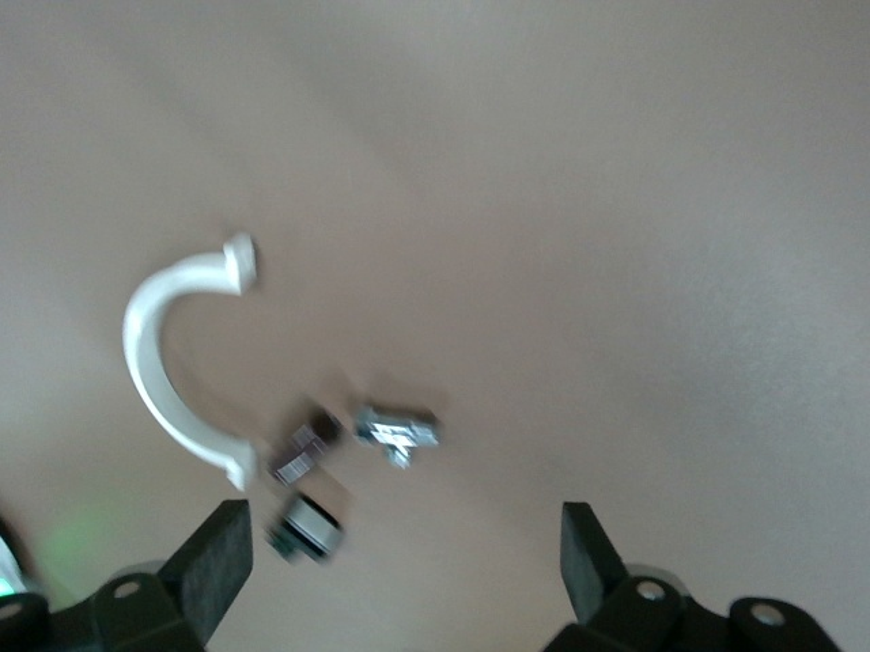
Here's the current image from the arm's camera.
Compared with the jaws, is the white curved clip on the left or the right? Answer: left
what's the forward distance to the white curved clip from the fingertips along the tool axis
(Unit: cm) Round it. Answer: 19 centimetres
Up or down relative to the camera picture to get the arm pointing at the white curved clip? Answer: up
